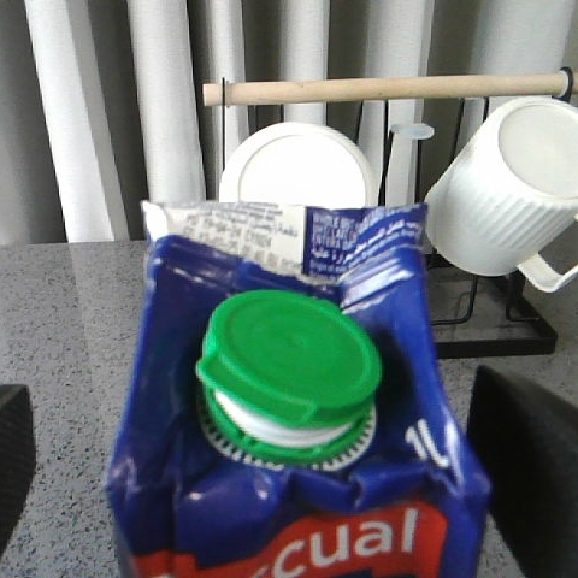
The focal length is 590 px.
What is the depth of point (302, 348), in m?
0.100
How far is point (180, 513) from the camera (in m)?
0.089
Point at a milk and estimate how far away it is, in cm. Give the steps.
Location: (289, 483)
Endpoints: (129, 390), (443, 390)
Apparent span = 443 − 129 = 314 px
True span ≈ 5.2 cm
Depth = focal length × true span ÷ apparent span = 590 × 5.2 ÷ 314 = 9.8 cm
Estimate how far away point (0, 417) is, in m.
0.086
